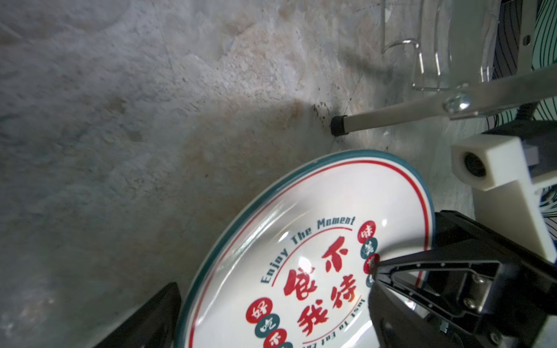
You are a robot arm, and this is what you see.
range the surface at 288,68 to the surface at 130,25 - 8.8 centimetres
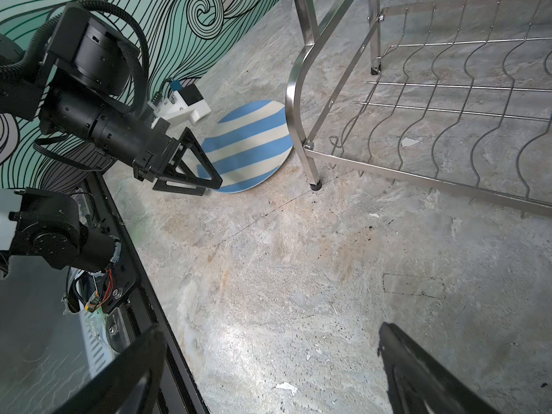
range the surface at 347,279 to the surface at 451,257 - 10.5 centimetres
